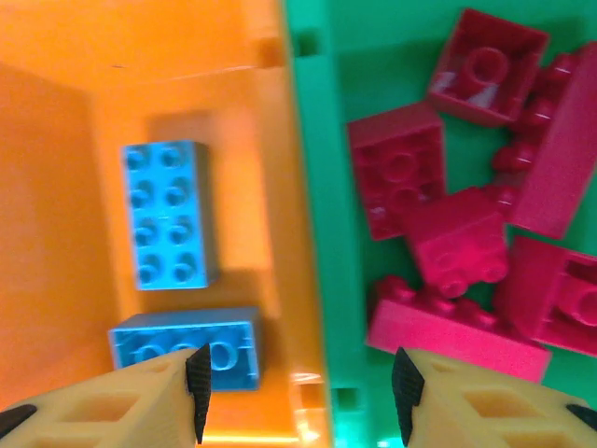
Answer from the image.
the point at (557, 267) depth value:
134mm.
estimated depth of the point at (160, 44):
152mm.
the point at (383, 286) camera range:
160mm.
